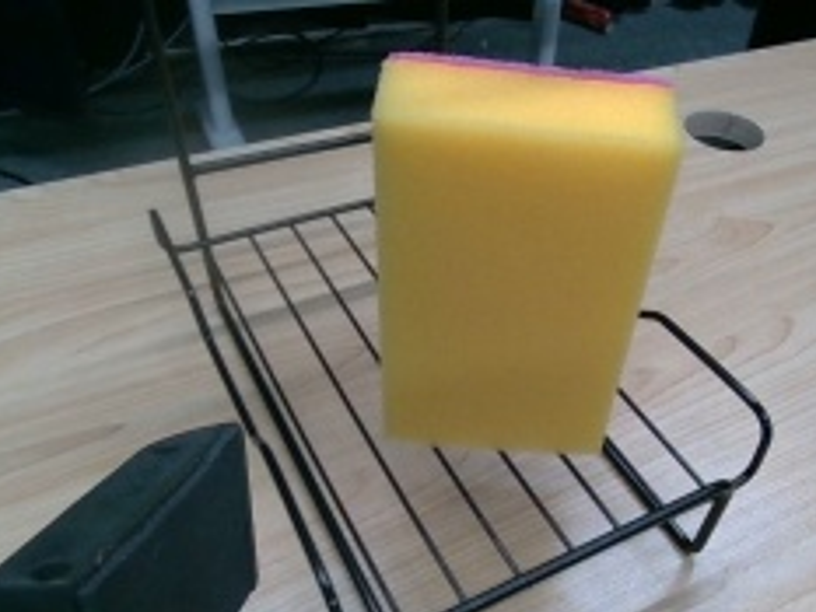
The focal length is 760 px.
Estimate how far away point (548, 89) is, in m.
0.171
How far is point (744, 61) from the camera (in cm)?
53.2
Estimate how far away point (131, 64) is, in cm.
169.9
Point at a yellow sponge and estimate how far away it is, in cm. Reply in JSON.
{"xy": [527, 152], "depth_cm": 16.6}
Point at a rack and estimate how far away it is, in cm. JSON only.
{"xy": [450, 526], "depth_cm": 26.5}
